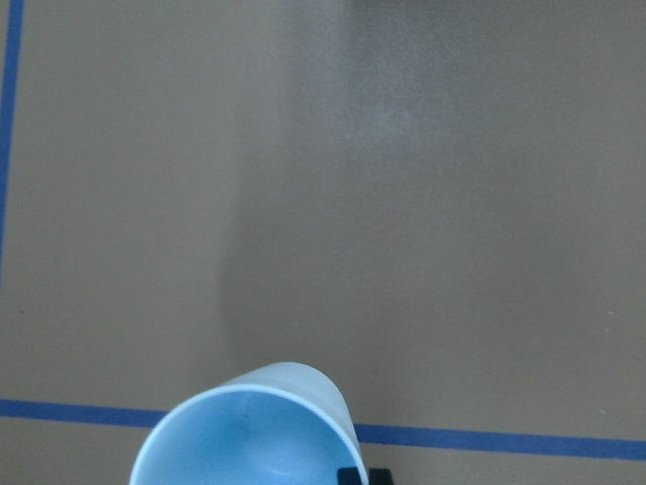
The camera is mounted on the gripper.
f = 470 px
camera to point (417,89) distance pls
26.1 cm
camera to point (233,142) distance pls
27.0 cm
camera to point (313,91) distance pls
26.7 cm
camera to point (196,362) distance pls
26.4 cm
